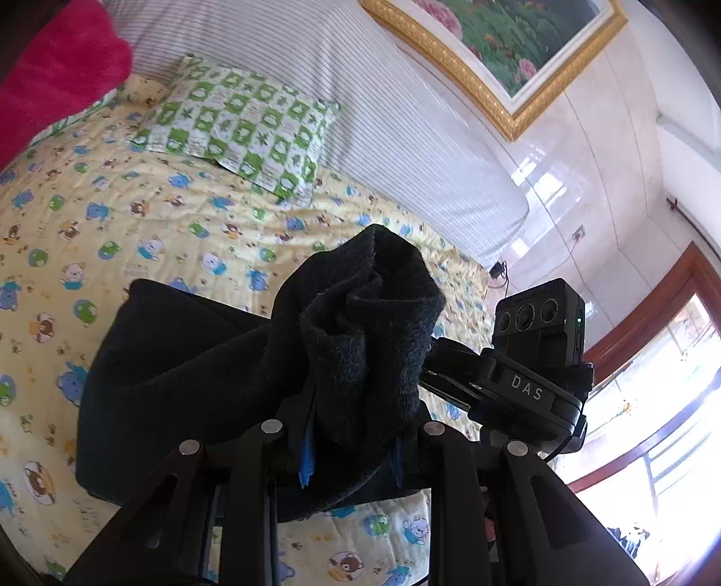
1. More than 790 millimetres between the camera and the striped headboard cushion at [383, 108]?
No
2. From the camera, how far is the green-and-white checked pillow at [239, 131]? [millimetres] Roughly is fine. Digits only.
361
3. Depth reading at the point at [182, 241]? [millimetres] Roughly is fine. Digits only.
270
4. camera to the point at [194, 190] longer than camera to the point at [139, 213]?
Yes
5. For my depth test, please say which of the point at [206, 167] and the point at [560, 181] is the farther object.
point at [560, 181]
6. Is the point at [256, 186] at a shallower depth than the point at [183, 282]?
No
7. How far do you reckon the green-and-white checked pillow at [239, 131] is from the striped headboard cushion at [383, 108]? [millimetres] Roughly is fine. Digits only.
318
